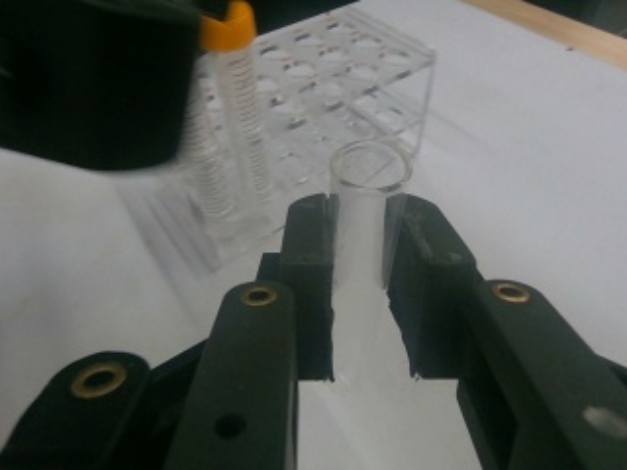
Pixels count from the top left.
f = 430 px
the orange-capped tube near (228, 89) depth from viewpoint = 17.7 cm
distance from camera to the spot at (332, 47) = 24.4 cm
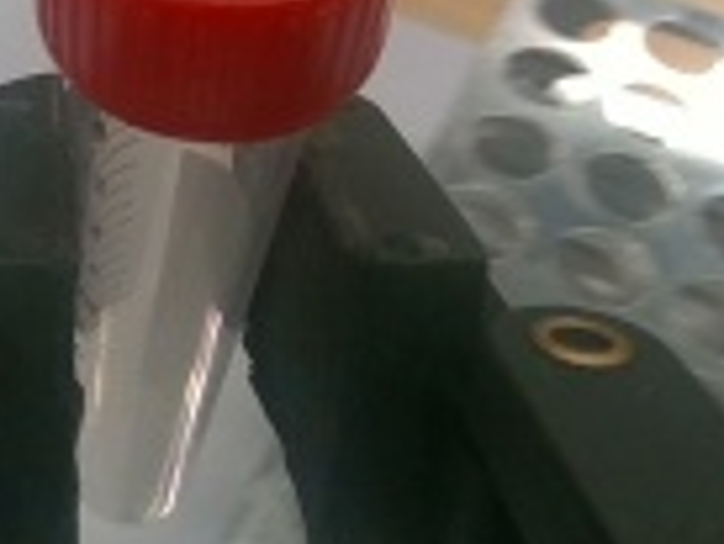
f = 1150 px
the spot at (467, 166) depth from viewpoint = 25.1 cm
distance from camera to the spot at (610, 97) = 26.8 cm
